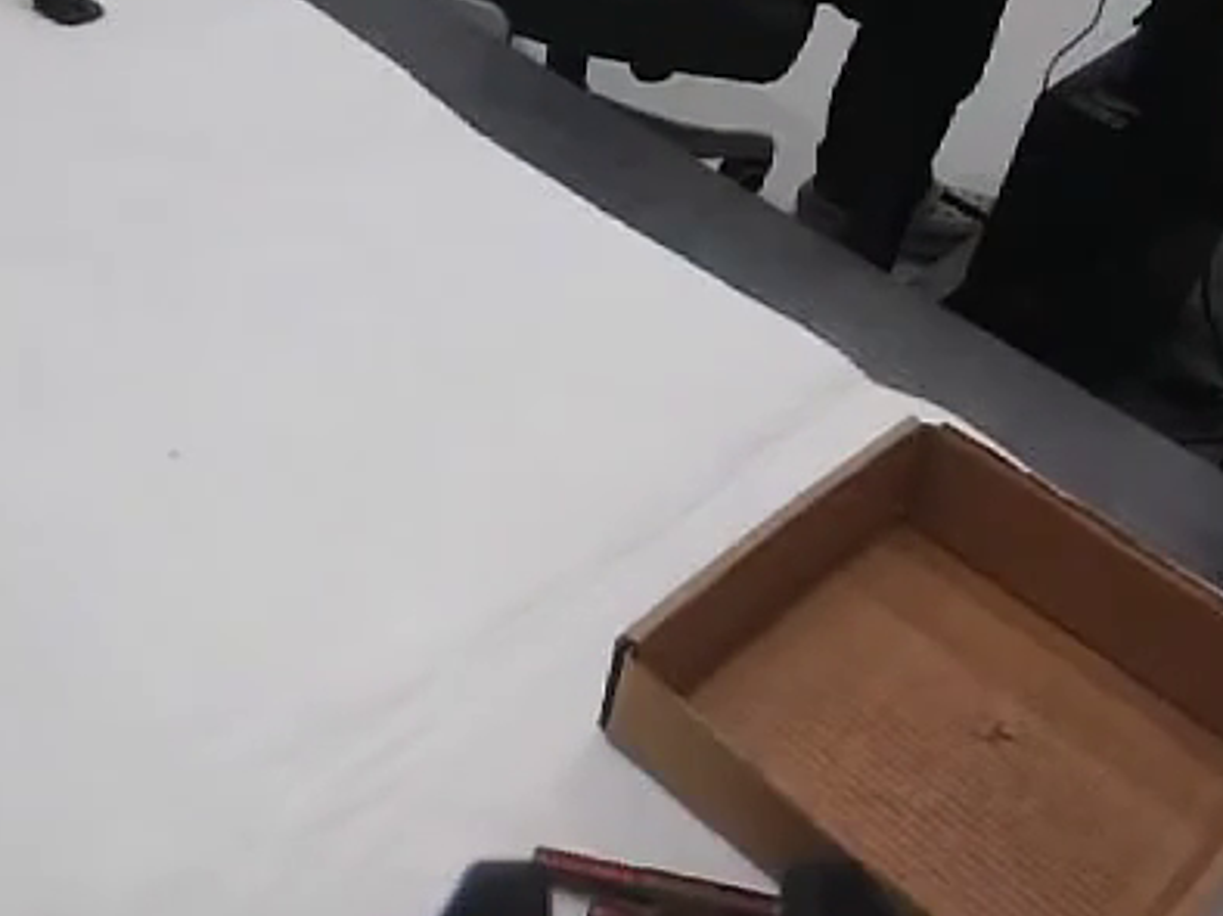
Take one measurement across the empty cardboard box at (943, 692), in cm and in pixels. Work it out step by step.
Physical size ≈ 15.4 cm
Edge pixels: (739, 541), (1213, 892)
Apparent size = sqrt((1213 - 739)^2 + (892 - 541)^2) = 590 px
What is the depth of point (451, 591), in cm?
45.5
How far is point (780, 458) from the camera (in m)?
0.528
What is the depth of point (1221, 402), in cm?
186.0
